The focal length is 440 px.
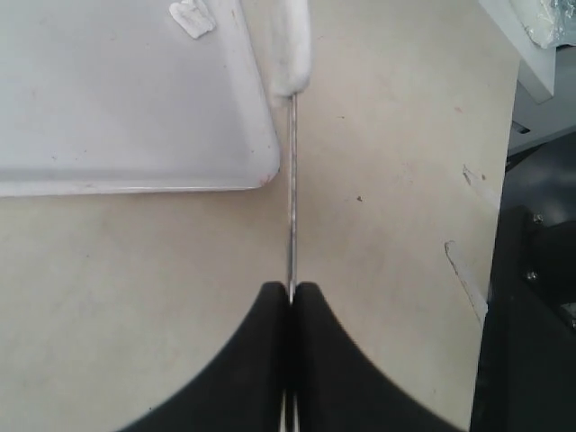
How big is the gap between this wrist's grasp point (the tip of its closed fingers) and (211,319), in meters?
0.125

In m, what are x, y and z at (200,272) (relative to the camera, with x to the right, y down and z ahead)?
(-0.047, 0.041, 0.239)

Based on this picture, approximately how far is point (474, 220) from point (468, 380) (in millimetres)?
149

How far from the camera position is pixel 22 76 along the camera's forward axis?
22.3 cm

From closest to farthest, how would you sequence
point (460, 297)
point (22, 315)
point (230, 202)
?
1. point (22, 315)
2. point (230, 202)
3. point (460, 297)

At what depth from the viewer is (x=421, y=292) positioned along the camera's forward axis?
0.337m

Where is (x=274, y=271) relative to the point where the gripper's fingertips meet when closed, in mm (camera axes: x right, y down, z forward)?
(-9, 14, 147)

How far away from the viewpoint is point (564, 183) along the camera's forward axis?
9.164 feet

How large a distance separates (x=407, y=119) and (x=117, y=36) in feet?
0.862

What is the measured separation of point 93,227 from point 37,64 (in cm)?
9.1

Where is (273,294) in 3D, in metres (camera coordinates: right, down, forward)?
(-0.003, 0.024, 0.106)

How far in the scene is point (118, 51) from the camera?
0.855 feet

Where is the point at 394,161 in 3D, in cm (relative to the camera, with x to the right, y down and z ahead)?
(9.2, -2.9, 38.0)

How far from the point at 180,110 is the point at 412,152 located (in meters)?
0.221

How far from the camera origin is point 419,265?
34.7 centimetres

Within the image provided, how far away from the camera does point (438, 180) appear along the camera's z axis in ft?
1.338

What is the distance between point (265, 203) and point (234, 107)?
0.227 feet

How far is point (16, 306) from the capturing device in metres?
0.187

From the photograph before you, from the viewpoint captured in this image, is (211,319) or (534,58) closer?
(211,319)

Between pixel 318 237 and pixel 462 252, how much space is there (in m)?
0.159

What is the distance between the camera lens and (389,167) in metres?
0.372

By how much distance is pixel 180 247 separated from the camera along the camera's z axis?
0.780 feet

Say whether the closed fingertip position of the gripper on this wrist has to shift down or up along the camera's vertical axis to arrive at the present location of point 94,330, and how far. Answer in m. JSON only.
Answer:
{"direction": "down", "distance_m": 0.028}

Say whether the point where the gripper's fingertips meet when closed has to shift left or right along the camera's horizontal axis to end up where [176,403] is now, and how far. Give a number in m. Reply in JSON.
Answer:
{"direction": "left", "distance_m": 0.018}

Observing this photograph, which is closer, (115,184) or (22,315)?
(22,315)

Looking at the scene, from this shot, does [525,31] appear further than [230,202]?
Yes

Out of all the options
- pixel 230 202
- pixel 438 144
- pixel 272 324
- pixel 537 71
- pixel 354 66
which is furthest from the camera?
pixel 537 71
